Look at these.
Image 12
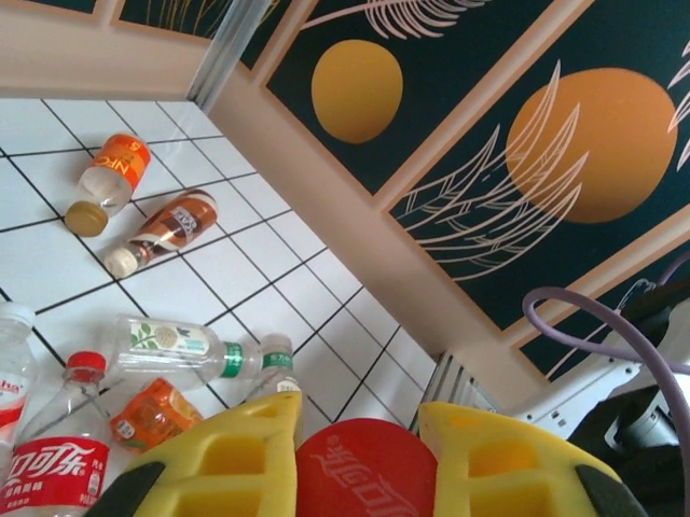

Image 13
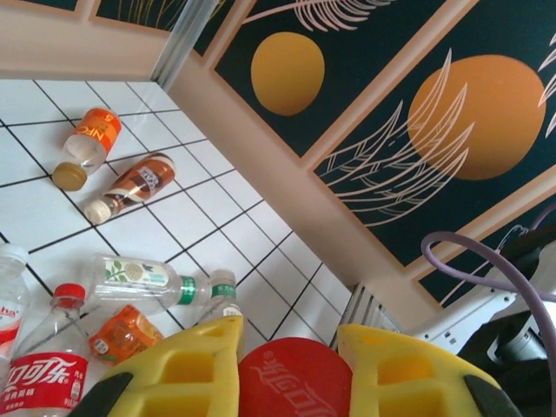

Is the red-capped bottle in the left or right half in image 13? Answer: left
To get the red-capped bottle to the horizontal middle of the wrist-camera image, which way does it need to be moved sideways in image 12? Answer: right
